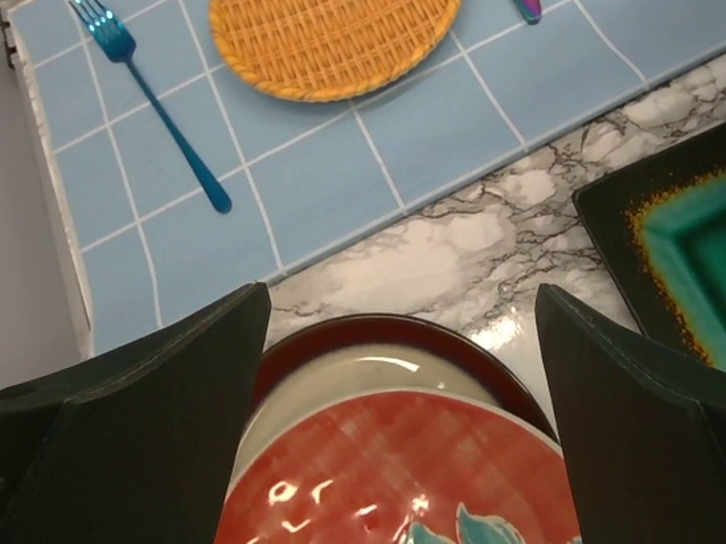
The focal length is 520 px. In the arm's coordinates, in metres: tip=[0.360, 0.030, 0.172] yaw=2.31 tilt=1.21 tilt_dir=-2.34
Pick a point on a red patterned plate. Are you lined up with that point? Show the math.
Red patterned plate: pixel (402, 465)
Spot straight below the gripper: (453, 347)
Error right in the picture ≈ -0.025 m
Error up in the picture ≈ -0.057 m
Picture right, in the arm's axes = (cos(yaw), sin(yaw)) = (cos(2.31), sin(2.31)) = (-0.674, 0.739)
Picture up, in the arm's axes = (-sin(yaw), cos(yaw)) = (-0.739, -0.674)
Move = error right * picture right + error up * picture up = -0.025 * (-0.674, 0.739) + (-0.057) * (-0.739, -0.674) = (0.059, 0.020) m
Target = tip + move = (0.360, 0.030) + (0.059, 0.020) = (0.419, 0.050) m
Length of the move = sqrt(0.059^2 + 0.020^2) = 0.062 m
Lined up (within 0.02 m)? 0.062 >= 0.02, so no
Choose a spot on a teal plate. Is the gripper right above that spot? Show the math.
Teal plate: pixel (724, 260)
Spot straight below the gripper: (453, 347)
Error right in the picture ≈ 0.145 m
Error up in the picture ≈ 0.044 m
Picture right, in the arm's axes = (cos(yaw), sin(yaw)) = (cos(2.31), sin(2.31)) = (-0.674, 0.739)
Picture up, in the arm's axes = (-sin(yaw), cos(yaw)) = (-0.739, -0.674)
Move = error right * picture right + error up * picture up = 0.145 * (-0.674, 0.739) + 0.044 * (-0.739, -0.674) = (-0.130, 0.077) m
Target = tip + move = (0.360, 0.030) + (-0.130, 0.077) = (0.230, 0.107) m
Length of the move = sqrt((-0.130)^2 + 0.077^2) = 0.151 m
Lined up (within 0.02 m)? 0.151 >= 0.02, so no
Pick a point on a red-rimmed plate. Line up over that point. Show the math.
Red-rimmed plate: pixel (341, 358)
Spot straight below the gripper: (453, 347)
Error right in the picture ≈ -0.063 m
Error up in the picture ≈ -0.004 m
Picture right, in the arm's axes = (cos(yaw), sin(yaw)) = (cos(2.31), sin(2.31)) = (-0.674, 0.739)
Picture up, in the arm's axes = (-sin(yaw), cos(yaw)) = (-0.739, -0.674)
Move = error right * picture right + error up * picture up = -0.063 * (-0.674, 0.739) + (-0.004) * (-0.739, -0.674) = (0.045, -0.044) m
Target = tip + move = (0.360, 0.030) + (0.045, -0.044) = (0.405, -0.014) m
Length of the move = sqrt(0.045^2 + (-0.044)^2) = 0.063 m
Lined up already (within 0.02 m)? 0.063 >= 0.02, so no
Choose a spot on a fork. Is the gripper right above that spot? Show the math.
Fork: pixel (115, 40)
Spot straight below the gripper: (453, 347)
Error right in the picture ≈ -0.245 m
Error up in the picture ≈ 0.229 m
Picture right, in the arm's axes = (cos(yaw), sin(yaw)) = (cos(2.31), sin(2.31)) = (-0.674, 0.739)
Picture up, in the arm's axes = (-sin(yaw), cos(yaw)) = (-0.739, -0.674)
Move = error right * picture right + error up * picture up = -0.245 * (-0.674, 0.739) + 0.229 * (-0.739, -0.674) = (-0.004, -0.335) m
Target = tip + move = (0.360, 0.030) + (-0.004, -0.335) = (0.356, -0.305) m
Length of the move = sqrt((-0.004)^2 + (-0.335)^2) = 0.335 m
Lined up (within 0.02 m)? 0.335 >= 0.02, so no
